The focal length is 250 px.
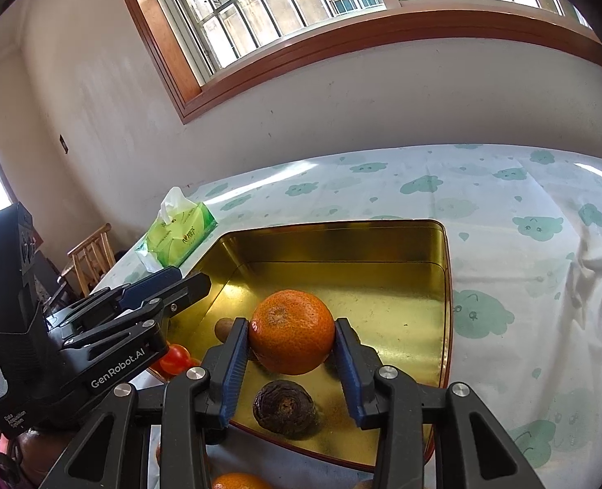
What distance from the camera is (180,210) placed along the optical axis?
38.0 cm

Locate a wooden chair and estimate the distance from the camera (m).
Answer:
[90, 256], 1.009 m

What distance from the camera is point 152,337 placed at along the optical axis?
100 millimetres

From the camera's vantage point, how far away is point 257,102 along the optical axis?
0.63 m

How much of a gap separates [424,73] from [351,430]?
1.996 ft

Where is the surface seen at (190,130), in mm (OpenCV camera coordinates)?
(-397, -426, 798)

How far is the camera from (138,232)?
1.67 metres

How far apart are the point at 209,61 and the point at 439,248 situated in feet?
3.30

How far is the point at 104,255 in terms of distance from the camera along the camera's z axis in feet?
3.28

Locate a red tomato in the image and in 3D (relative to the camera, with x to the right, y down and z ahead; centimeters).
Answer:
[174,359], at (-11.4, 10.2, 19.1)

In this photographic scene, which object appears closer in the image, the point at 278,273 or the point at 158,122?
the point at 278,273

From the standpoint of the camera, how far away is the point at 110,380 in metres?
0.08

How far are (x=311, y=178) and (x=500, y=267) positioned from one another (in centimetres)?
35.6

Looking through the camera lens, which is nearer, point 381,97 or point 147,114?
point 381,97

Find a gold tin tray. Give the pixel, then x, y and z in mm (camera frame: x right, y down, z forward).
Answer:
(332, 244), at (31, 0, 242)

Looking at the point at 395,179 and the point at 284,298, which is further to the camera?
the point at 395,179

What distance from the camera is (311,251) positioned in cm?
25.9

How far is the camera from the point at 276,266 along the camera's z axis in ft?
0.93

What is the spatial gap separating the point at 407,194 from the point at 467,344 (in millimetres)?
224

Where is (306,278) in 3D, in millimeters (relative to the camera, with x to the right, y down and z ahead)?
(5, 34, 254)

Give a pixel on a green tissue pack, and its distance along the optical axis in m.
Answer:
(176, 235), 0.371 m
